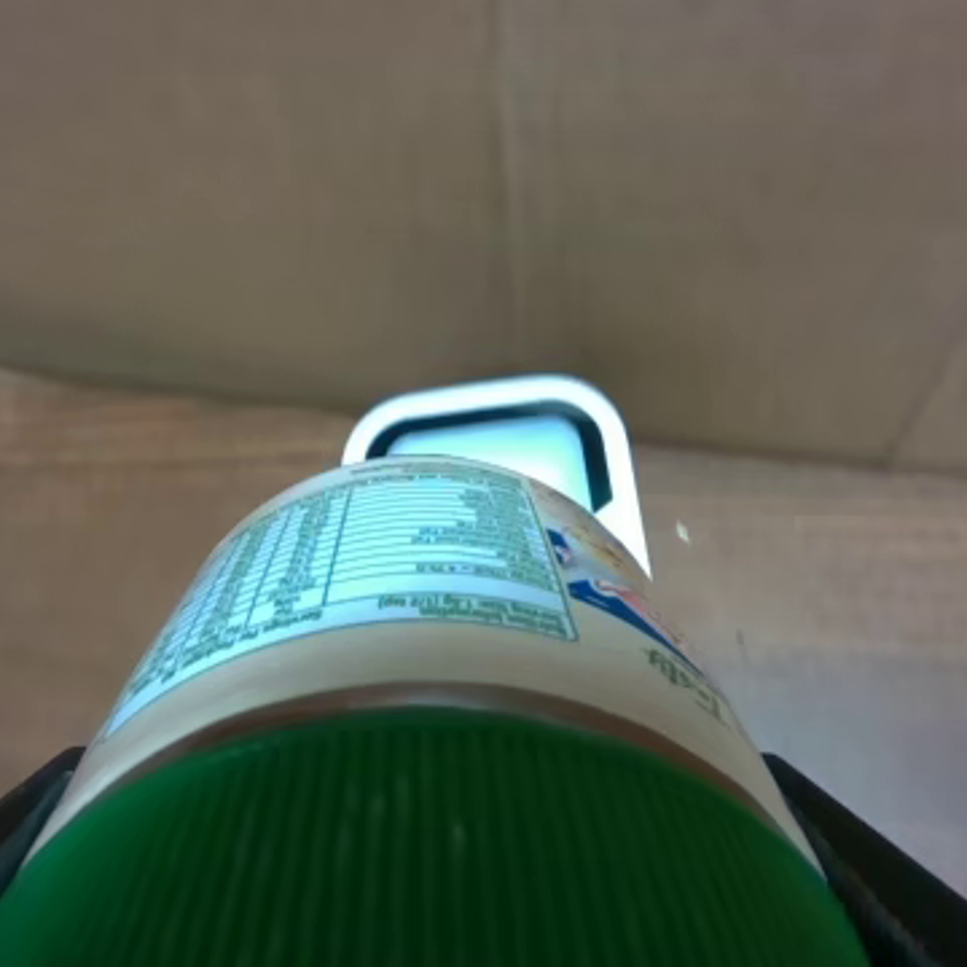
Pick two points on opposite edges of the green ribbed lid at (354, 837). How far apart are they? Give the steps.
Actual size ≈ 5.5 cm
Endpoints: (54, 839), (779, 835)
Apparent size = √((779 − 54)² + (839 − 835)²) = 725 px
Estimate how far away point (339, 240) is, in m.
0.299
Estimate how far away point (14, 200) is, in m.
0.320
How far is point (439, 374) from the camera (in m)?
0.353
